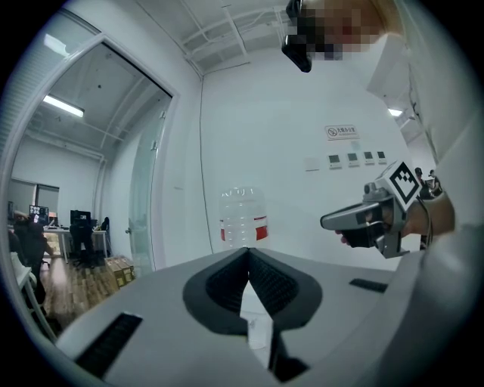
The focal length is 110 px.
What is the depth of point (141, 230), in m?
0.678
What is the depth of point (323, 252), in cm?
56.0
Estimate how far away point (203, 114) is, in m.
0.998
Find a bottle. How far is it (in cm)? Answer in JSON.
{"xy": [244, 217], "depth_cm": 49.5}
